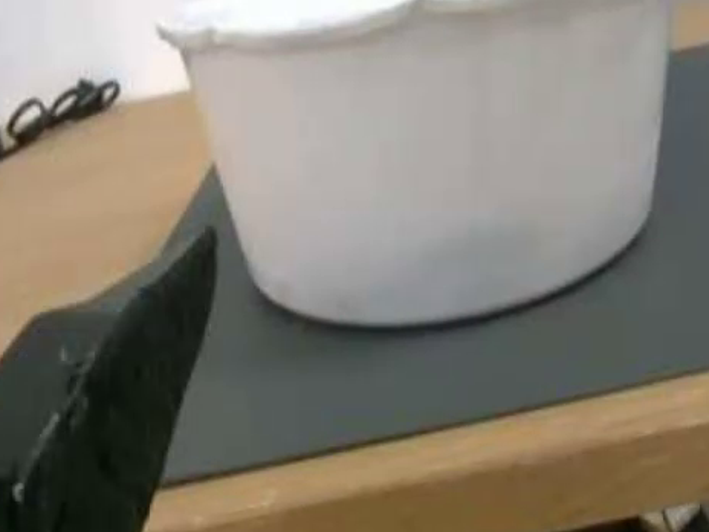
What's the depth of the bowl at (445,139) in this frame?
a) 124mm
b) 271mm
c) 83mm
d) 183mm
b
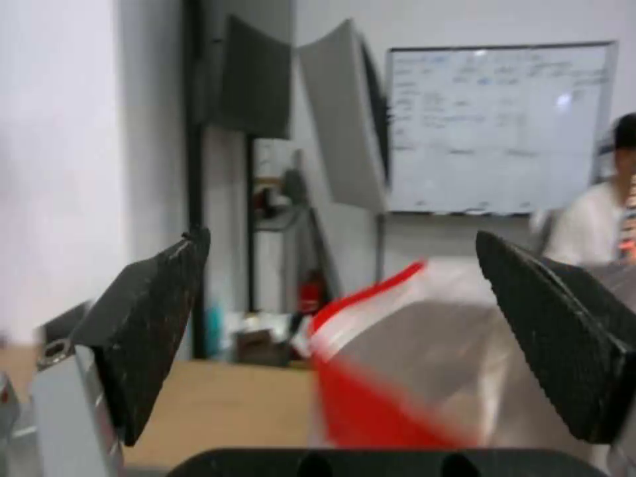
What's the depth of the bag at (398,358) in this frame?
a) 303mm
b) 626mm
a
